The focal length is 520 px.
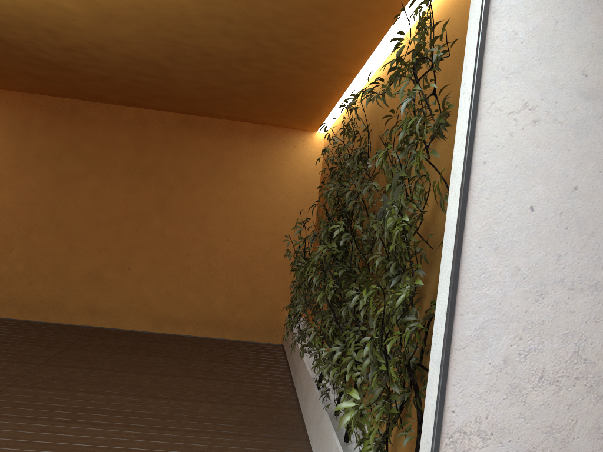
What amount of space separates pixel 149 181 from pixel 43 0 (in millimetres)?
3563

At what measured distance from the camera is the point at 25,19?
4102mm

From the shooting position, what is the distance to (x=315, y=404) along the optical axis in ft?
12.8

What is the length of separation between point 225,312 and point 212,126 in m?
2.57

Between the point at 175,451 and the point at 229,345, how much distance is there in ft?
10.7

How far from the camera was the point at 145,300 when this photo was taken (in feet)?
23.3

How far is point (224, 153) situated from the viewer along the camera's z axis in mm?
7185

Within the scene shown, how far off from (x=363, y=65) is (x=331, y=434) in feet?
9.25

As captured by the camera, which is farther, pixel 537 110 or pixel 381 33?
pixel 381 33

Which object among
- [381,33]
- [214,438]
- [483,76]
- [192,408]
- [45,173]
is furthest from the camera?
[45,173]

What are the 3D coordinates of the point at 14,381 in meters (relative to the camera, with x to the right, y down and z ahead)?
(-2.50, 1.35, 4.54)

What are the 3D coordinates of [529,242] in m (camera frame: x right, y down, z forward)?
(0.71, 0.05, 1.62)

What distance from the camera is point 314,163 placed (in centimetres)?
731

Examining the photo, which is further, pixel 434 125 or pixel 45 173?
pixel 45 173

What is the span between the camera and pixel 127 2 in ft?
11.6

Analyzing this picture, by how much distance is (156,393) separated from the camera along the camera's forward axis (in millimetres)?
4646

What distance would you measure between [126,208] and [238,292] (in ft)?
6.24

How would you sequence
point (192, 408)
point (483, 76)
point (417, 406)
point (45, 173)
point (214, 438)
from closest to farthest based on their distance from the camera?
point (483, 76)
point (417, 406)
point (214, 438)
point (192, 408)
point (45, 173)

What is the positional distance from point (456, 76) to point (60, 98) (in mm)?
6058

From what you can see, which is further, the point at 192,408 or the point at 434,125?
the point at 192,408

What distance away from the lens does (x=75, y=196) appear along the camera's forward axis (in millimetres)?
6997

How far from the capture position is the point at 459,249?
1592 millimetres

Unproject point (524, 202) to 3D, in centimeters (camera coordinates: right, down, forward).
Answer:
(69, -7, 162)
